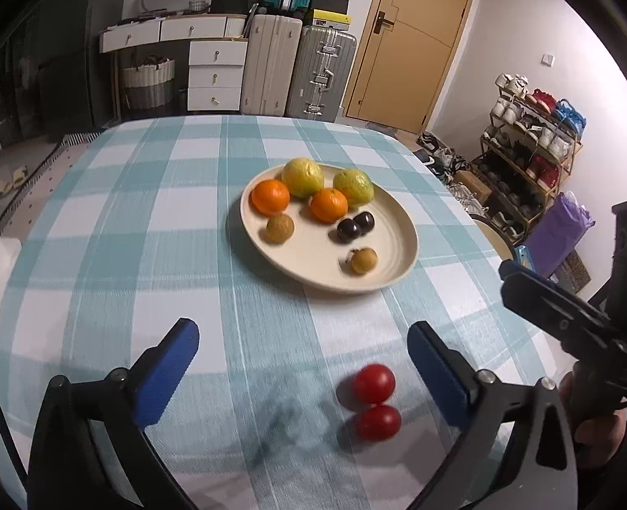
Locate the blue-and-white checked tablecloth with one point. x=144, y=237
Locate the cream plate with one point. x=406, y=241
